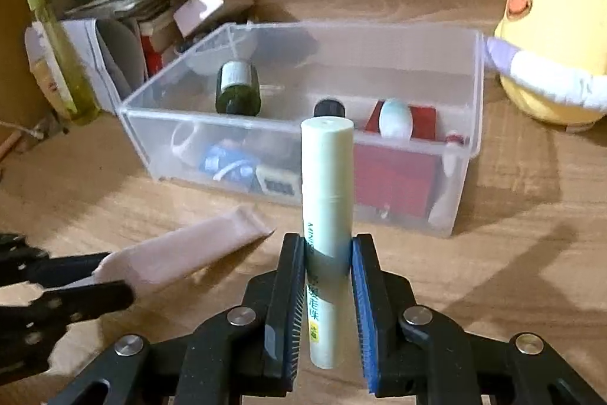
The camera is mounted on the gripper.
Q1. Toward which side of the frame must the yellow chick toy be moved to get to the dark green bottle? Say left or right.
A1. left

Q2. Would the white roll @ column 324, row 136 turn out too wide for fingers spreading to 3 centimeters? Yes or no?
A2. no

Q3. With the white roll as the fixed target, is the yellow chick toy moved down or up in the image?
A3. down

Q4. Across the image, toward the white roll, which way does the yellow chick toy need to go? Left or right?
A4. left

